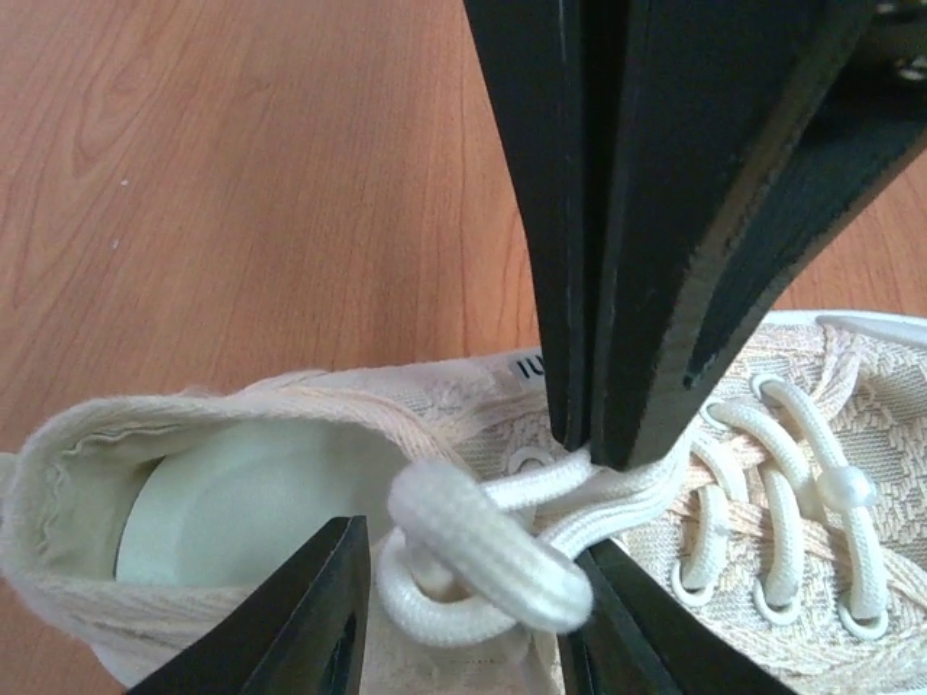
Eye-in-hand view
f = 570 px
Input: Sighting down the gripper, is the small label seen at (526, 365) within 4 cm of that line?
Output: Yes.
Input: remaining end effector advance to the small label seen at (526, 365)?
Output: 3.5 cm or so.
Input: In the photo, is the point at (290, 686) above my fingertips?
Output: No.
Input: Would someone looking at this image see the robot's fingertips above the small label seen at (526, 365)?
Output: No.
